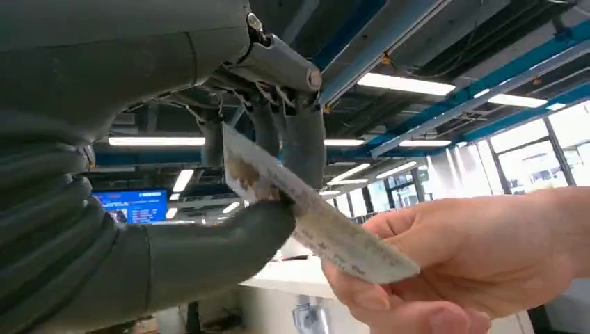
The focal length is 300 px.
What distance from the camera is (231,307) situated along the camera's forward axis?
129.4 cm
